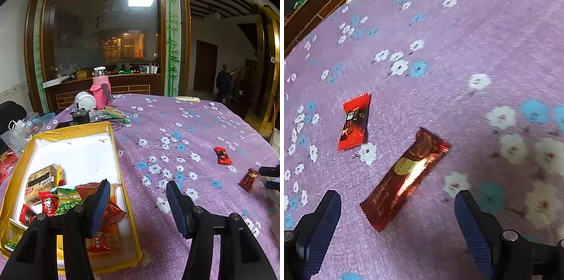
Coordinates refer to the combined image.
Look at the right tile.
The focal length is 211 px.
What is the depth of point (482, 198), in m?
0.12
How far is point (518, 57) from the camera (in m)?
0.14
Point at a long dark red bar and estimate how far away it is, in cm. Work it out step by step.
Pixel: (407, 177)
Edges: (368, 222), (438, 135)
Span in the image = sqrt((438 - 368)^2 + (222 - 135)^2) = 112 px
Actual span: about 8.9 cm
Depth = focal length * actual span / span in the image = 211 * 8.9 / 112 = 16.8 cm
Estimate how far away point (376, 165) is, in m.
0.19
